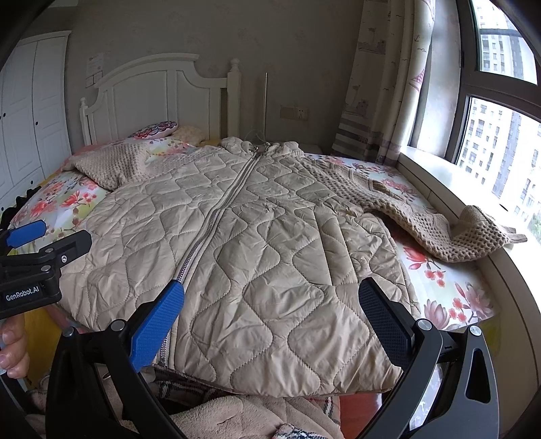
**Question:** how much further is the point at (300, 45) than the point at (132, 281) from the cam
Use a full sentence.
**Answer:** From the viewpoint, the point at (300, 45) is farther than the point at (132, 281) by approximately 717 mm.

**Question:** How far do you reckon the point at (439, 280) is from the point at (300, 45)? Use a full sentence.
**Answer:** The point at (439, 280) and the point at (300, 45) sit about 1347 mm from each other.

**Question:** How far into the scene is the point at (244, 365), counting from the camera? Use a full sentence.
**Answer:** In this image, the depth of the point at (244, 365) is roughly 155 mm.

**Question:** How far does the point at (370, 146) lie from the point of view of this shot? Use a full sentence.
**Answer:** Measured from the camera, the point at (370, 146) is 799 mm away.

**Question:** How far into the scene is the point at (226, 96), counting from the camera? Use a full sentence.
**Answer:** As far as I can tell, the point at (226, 96) is 1112 mm from the camera.

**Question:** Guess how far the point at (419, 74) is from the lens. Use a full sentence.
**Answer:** Measured from the camera, the point at (419, 74) is 414 mm away.

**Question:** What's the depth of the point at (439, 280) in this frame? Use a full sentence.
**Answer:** The point at (439, 280) appears at a camera distance of 239 mm.

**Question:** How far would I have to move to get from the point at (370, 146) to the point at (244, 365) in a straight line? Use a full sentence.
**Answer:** The distance from the point at (370, 146) to the point at (244, 365) is 914 mm.

